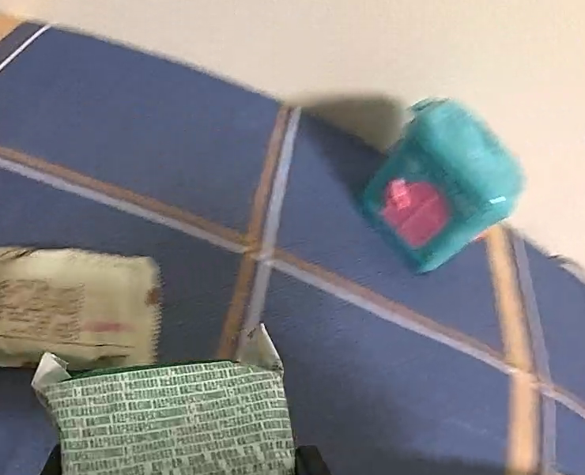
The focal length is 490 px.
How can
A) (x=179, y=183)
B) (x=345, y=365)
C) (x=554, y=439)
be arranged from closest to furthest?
(x=345, y=365) → (x=179, y=183) → (x=554, y=439)

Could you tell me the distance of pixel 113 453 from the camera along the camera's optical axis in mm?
89

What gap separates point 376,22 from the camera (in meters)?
0.324

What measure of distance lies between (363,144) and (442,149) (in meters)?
0.121

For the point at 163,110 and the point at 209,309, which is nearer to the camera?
the point at 209,309

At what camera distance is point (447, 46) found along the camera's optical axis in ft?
1.085

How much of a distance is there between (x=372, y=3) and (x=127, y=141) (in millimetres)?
195

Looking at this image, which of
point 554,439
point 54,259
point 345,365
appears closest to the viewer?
point 54,259

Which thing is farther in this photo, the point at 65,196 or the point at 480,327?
the point at 480,327

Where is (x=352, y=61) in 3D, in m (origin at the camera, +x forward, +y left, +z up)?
(0.347, -0.049, 0.132)

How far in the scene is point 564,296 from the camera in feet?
1.389

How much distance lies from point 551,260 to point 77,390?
0.475 meters

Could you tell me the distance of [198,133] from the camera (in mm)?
304

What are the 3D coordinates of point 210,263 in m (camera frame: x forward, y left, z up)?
(0.244, 0.041, -0.013)

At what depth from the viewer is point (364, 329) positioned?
0.267 metres

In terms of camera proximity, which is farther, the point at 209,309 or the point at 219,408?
the point at 209,309

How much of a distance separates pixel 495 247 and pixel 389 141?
0.126 m

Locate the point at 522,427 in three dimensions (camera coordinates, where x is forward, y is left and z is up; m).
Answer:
(0.287, -0.163, -0.117)

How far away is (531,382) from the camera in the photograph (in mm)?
318

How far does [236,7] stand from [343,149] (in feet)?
0.429

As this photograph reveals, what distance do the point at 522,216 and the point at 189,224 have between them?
326mm

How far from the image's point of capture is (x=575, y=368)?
364mm

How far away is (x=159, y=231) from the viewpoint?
0.794ft
